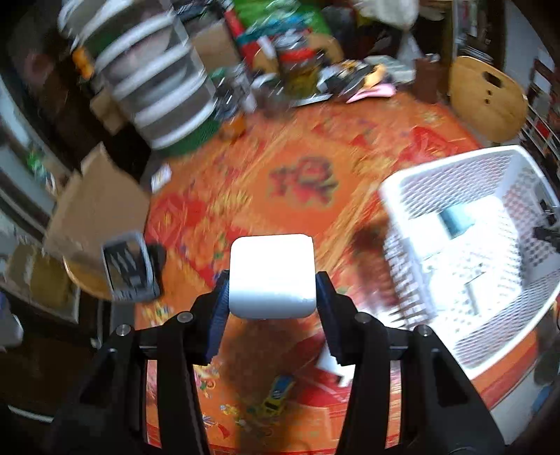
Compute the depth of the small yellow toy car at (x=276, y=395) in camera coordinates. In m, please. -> Approx. 0.196 m
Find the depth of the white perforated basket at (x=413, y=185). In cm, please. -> Approx. 20.3 cm
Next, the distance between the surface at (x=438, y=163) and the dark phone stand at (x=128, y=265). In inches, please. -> Approx. 19.2 in
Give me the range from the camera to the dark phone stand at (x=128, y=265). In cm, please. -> Approx. 31.6 cm
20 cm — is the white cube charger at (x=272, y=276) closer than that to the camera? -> Yes
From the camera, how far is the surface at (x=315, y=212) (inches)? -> Approx. 13.7 in
